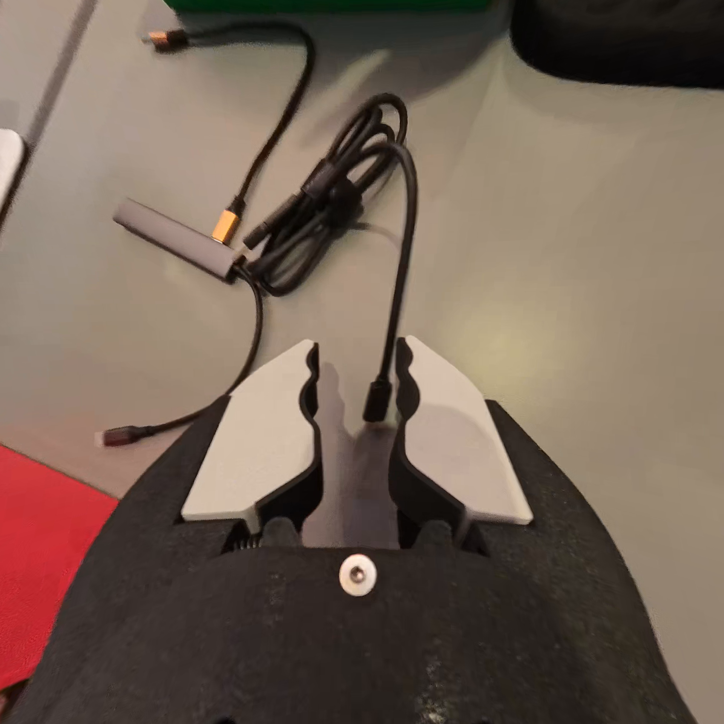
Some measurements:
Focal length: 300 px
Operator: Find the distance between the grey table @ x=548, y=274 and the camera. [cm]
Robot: 15.2 cm
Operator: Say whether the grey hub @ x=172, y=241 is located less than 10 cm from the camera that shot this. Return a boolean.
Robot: false
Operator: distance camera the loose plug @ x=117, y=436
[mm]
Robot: 200 mm
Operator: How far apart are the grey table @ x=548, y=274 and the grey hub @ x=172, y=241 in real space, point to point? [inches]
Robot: 9.4 in
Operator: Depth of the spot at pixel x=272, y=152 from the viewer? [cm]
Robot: 21.0 cm
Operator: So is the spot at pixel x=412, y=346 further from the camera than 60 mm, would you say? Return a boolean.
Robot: true
